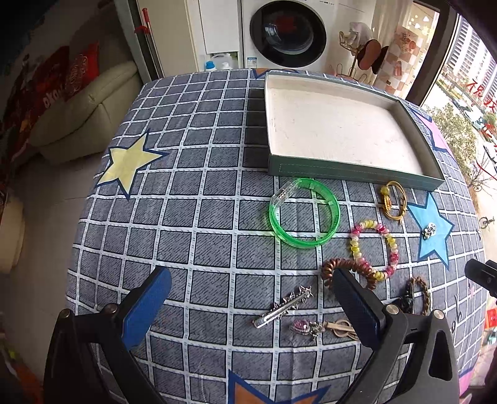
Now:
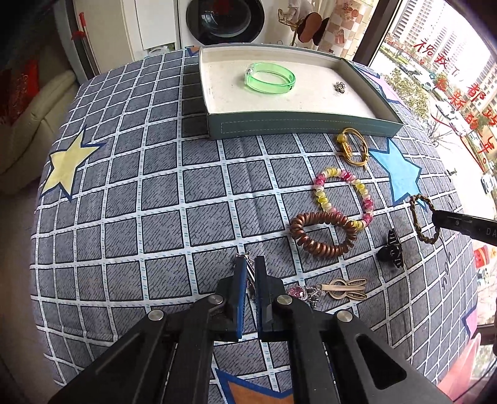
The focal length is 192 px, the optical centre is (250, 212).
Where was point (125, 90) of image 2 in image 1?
[190, 102]
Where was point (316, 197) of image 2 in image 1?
[350, 245]
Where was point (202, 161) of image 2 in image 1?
[258, 194]
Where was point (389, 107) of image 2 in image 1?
[434, 160]
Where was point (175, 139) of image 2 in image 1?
[236, 167]
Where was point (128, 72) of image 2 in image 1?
[193, 82]
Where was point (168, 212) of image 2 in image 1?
[221, 234]
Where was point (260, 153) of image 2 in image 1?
[310, 196]
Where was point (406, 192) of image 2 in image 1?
[433, 249]
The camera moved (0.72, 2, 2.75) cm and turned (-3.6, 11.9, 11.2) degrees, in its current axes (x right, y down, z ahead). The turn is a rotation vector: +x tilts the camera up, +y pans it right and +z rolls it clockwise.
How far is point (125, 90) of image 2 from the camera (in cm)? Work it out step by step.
Same point in image 1: (190, 102)
Lens distortion: too large to triangulate
Depth by eye ~ 22.2 cm
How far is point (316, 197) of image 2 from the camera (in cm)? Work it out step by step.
Same point in image 1: (350, 245)
Lens distortion: too large to triangulate
Depth by eye ~ 17.7 cm
